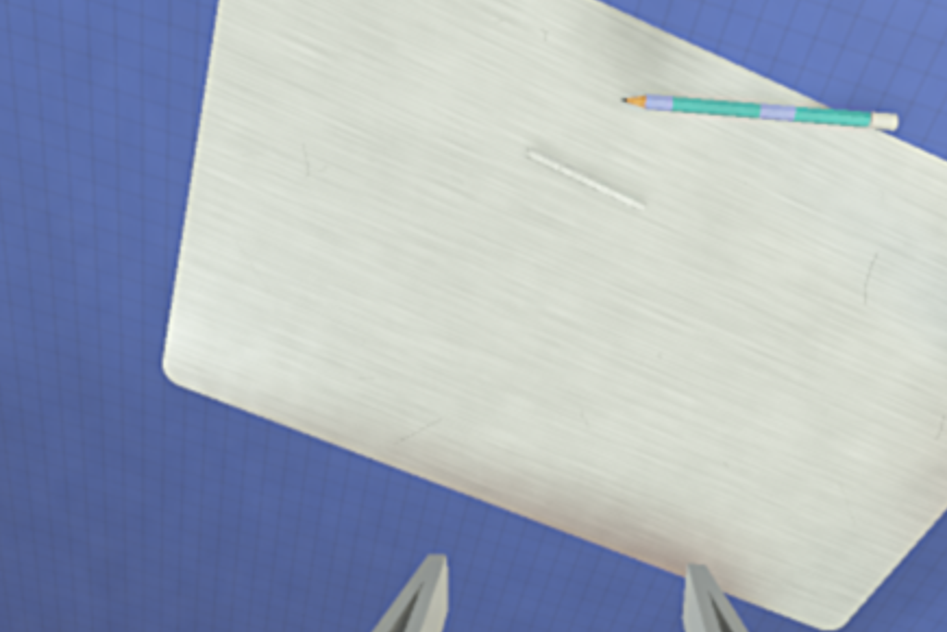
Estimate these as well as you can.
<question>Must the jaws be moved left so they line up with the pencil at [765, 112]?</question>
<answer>No</answer>
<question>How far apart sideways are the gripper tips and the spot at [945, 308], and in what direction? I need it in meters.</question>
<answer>From here, 0.205 m right.</answer>
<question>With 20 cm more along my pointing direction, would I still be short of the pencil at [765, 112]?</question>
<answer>Yes</answer>
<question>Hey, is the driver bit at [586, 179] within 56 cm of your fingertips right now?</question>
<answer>Yes</answer>
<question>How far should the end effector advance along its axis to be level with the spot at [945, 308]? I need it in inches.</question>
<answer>11.1 in from the fingertips.</answer>
